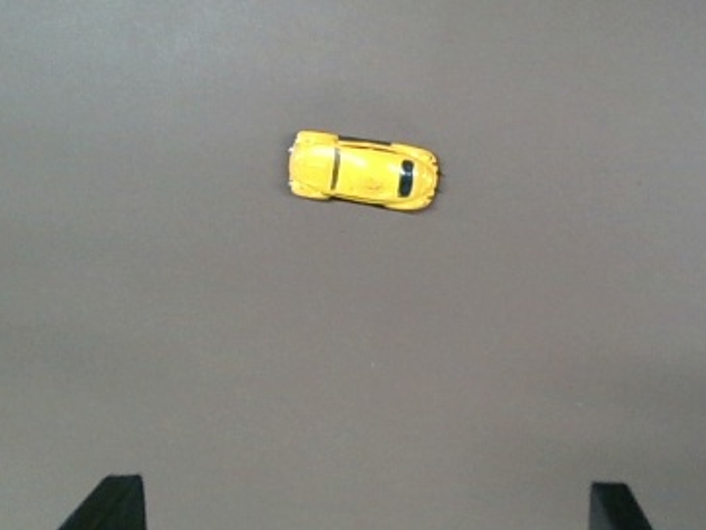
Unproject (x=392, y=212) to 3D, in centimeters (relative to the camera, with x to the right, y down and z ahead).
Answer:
(3.0, -3.9, 55.9)

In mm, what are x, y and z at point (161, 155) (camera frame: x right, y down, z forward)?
(-142, -82, 576)

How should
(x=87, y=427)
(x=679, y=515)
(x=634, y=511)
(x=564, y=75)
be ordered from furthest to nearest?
(x=87, y=427) > (x=679, y=515) > (x=564, y=75) > (x=634, y=511)

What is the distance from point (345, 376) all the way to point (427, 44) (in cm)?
25.5

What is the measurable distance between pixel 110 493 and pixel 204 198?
0.447 metres

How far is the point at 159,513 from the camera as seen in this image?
2.027 feet

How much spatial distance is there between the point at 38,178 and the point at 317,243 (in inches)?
8.58

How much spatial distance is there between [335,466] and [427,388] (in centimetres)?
9.4

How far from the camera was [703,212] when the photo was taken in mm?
528

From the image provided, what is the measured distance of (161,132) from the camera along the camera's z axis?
1.882ft

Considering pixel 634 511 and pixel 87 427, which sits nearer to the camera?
pixel 634 511

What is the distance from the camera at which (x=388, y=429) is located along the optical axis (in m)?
0.583

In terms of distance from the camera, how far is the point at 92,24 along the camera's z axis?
56.8 cm

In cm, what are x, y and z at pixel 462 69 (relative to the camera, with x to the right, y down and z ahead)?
(8.0, -14.2, 53.7)

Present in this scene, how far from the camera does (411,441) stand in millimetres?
582

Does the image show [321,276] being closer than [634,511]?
No

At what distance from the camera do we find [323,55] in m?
0.549

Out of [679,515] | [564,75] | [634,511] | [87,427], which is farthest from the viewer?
[87,427]

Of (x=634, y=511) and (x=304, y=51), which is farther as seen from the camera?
(x=304, y=51)

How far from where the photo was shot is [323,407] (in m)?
0.587

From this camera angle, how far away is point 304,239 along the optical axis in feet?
1.874

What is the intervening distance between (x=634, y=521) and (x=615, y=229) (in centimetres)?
44.0

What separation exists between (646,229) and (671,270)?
3.6 centimetres
